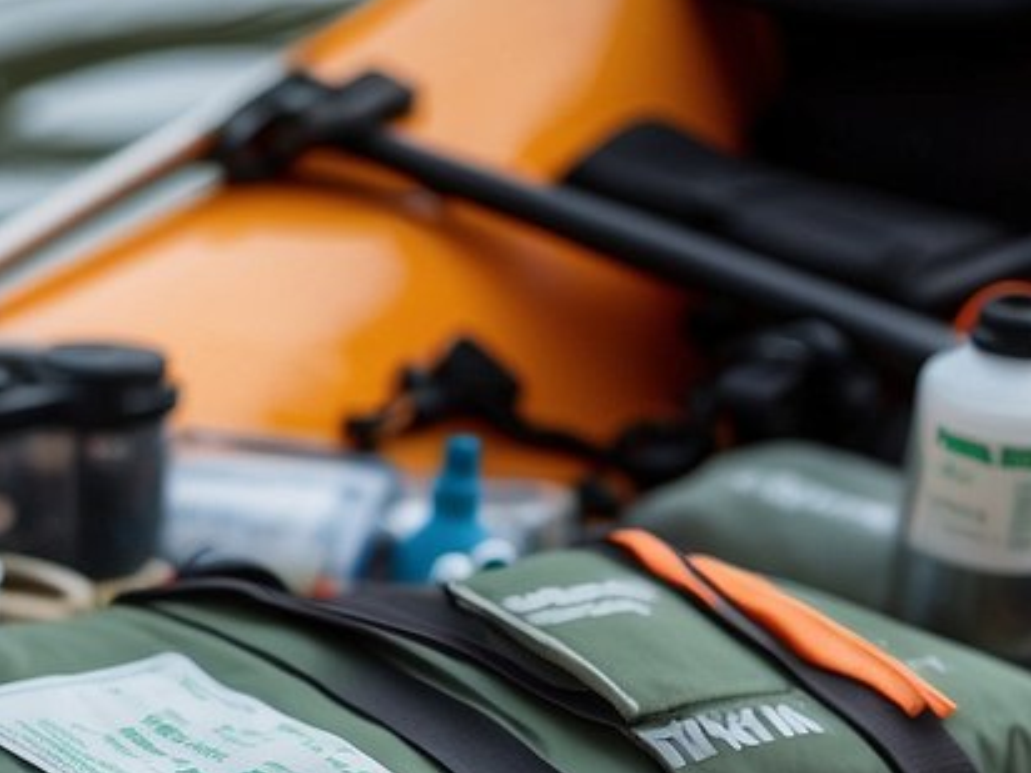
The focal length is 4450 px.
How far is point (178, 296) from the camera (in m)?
1.757
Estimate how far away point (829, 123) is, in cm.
191.4
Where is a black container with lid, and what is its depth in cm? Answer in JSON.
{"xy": [13, 451], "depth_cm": 154.7}
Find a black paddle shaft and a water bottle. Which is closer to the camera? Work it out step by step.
Black paddle shaft: pixel (899, 343), depth ≈ 169.2 cm
Water bottle: pixel (999, 481), depth ≈ 148.9 cm
Depths: 148.9 < 169.2
Closer to the camera: water bottle
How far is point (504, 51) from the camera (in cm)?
191.5
